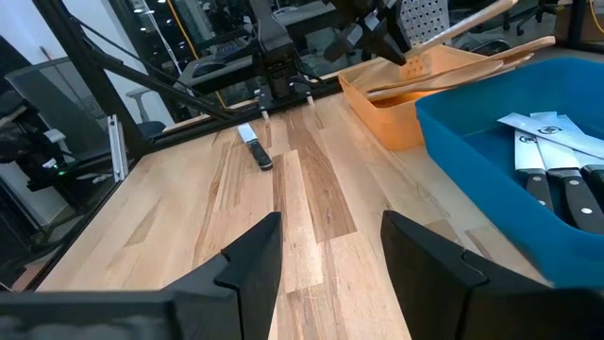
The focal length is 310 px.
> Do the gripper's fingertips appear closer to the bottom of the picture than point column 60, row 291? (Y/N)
N.
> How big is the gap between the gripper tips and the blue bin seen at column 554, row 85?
15.9 inches.
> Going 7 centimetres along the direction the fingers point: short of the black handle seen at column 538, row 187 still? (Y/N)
Y
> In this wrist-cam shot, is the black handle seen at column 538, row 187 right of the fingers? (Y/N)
Y
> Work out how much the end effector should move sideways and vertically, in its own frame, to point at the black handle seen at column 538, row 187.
Right 7.8 inches and down 2.2 inches.
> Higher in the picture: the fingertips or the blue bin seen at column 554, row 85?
The blue bin seen at column 554, row 85.
